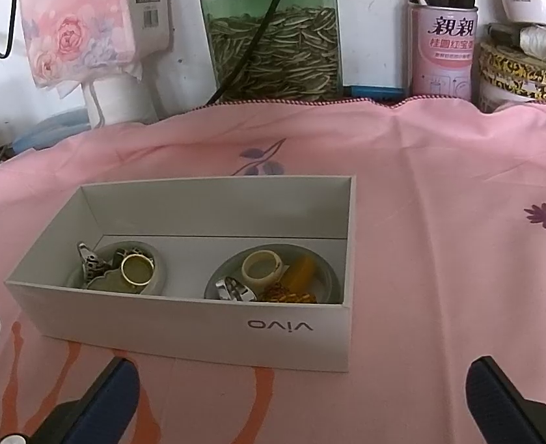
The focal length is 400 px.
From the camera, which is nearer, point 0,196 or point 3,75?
point 0,196

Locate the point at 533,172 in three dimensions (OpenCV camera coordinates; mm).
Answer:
(209, -44, 272)

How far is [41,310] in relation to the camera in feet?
0.630

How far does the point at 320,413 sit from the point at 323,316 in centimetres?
4.7

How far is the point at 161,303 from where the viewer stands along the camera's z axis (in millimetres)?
162

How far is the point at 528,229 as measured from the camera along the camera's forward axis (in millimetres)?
223

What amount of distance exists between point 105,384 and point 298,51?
0.289 meters

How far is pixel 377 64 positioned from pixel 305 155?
0.489 ft

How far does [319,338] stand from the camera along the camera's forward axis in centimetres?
15.8

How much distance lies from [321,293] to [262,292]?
0.030 meters

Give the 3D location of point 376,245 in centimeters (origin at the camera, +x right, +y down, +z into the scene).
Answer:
(6.2, 1.4, 23.4)

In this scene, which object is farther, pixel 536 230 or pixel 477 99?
pixel 477 99

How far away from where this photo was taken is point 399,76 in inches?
15.35

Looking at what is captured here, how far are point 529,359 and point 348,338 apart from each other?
0.093 metres

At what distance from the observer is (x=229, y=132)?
31.4cm

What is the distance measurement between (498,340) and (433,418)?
55 mm

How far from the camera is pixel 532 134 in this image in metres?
0.283

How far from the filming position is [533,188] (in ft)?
0.841

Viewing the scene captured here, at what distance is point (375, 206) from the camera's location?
26.3 centimetres

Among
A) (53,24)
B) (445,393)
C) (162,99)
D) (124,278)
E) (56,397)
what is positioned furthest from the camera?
(162,99)

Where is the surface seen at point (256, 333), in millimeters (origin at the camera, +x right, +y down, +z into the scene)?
(-7, 47, 163)

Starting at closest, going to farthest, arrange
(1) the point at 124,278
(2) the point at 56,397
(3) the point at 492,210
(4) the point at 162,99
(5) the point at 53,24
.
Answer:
1. (2) the point at 56,397
2. (1) the point at 124,278
3. (3) the point at 492,210
4. (5) the point at 53,24
5. (4) the point at 162,99

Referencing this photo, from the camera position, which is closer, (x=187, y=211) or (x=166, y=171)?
(x=187, y=211)
